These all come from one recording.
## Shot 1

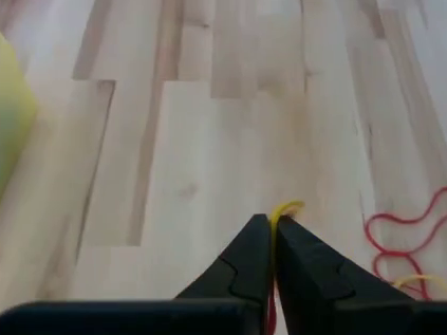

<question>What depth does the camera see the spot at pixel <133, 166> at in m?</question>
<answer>0.281 m.</answer>
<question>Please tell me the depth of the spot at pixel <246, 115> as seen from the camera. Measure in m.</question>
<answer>0.302 m.</answer>
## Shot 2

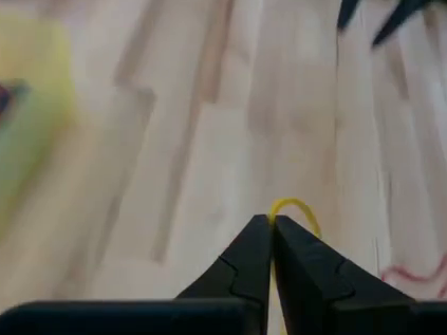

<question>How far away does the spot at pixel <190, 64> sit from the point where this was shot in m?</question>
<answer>0.350 m.</answer>
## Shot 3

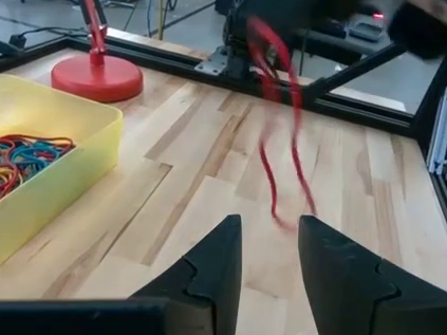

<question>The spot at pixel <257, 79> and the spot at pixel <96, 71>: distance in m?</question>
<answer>0.295 m.</answer>
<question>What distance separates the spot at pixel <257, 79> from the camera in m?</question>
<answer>0.677 m.</answer>
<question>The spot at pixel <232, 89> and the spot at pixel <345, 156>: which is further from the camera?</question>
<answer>The spot at pixel <232, 89>.</answer>
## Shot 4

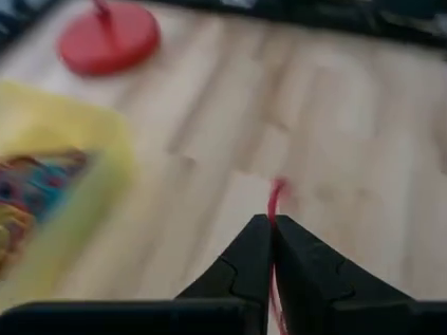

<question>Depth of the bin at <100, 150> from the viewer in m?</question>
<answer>0.395 m.</answer>
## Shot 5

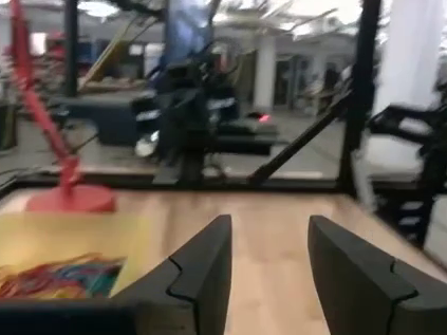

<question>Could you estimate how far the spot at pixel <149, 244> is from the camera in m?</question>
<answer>0.413 m.</answer>
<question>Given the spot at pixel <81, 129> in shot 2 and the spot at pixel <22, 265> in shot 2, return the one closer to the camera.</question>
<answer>The spot at pixel <22, 265> in shot 2.</answer>
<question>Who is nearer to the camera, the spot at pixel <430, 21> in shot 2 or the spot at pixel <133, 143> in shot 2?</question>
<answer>The spot at pixel <133, 143> in shot 2.</answer>
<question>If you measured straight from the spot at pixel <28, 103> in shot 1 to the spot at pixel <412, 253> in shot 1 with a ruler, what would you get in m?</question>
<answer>0.328 m.</answer>
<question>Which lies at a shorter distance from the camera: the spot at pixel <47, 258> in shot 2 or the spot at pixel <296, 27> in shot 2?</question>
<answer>The spot at pixel <47, 258> in shot 2.</answer>
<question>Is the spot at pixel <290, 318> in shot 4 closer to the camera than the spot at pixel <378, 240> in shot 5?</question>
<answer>Yes.</answer>
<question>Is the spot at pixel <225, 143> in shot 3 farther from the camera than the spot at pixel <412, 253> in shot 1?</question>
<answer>Yes.</answer>
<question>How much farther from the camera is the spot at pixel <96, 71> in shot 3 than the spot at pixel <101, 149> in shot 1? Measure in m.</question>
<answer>0.300 m.</answer>
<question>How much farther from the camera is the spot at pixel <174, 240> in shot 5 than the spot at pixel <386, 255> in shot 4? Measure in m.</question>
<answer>0.120 m.</answer>
